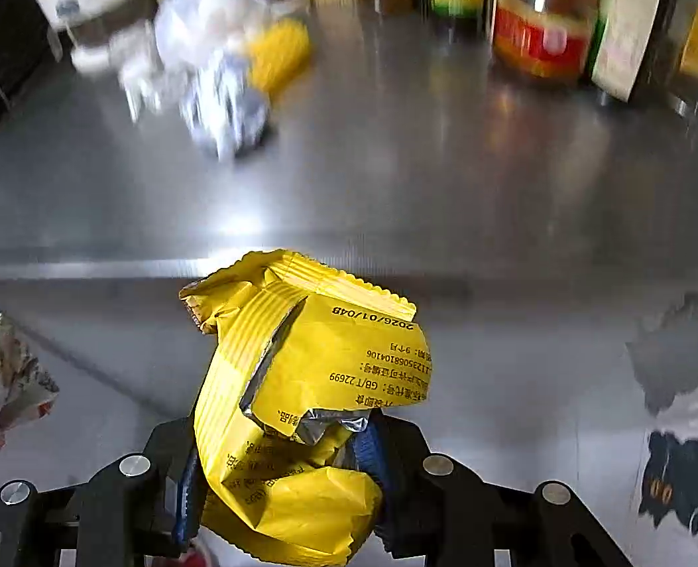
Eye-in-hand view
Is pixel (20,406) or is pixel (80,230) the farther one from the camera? pixel (80,230)
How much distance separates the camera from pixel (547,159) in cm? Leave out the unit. 24.2
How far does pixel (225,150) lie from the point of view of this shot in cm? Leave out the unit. 23.5
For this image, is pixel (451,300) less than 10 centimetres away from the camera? no
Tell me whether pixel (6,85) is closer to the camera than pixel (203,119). no
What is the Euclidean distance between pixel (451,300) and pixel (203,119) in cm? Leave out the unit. 18.0
